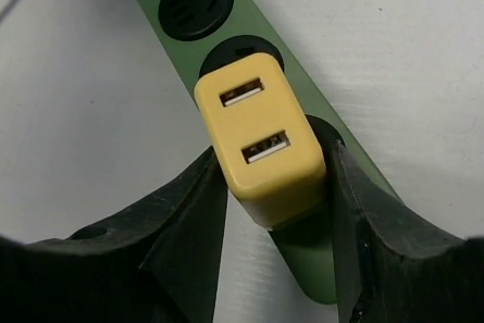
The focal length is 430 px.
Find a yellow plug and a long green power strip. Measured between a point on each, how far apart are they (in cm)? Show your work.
Yellow plug: pixel (260, 132), depth ≈ 11.4 cm
Long green power strip: pixel (303, 244), depth ≈ 14.1 cm
Offset across the image ≈ 4.1 cm
Depth offset = 14.1 − 11.4 = 2.7 cm
Straight-line distance = √(offset across the image² + depth offset²) = √(4.1² + 2.7²) = 4.9 cm
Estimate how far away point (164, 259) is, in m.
0.07
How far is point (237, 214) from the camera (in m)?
0.17
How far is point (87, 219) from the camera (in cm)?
17.9
